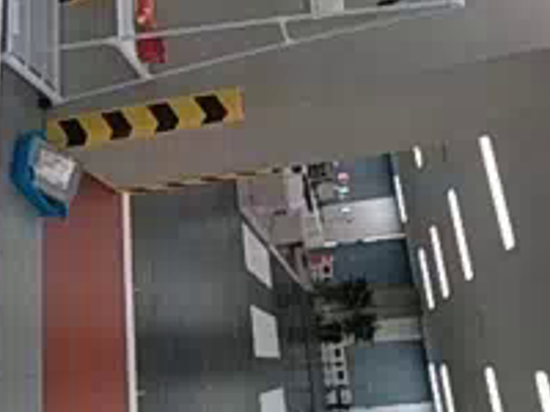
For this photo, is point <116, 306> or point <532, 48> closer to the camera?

Point <532, 48>.

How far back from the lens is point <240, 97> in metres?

2.22 metres.

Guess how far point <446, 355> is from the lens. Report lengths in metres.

11.68 metres.

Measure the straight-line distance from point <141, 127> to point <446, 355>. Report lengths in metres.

10.54 metres.

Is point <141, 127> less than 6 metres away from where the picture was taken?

Yes.

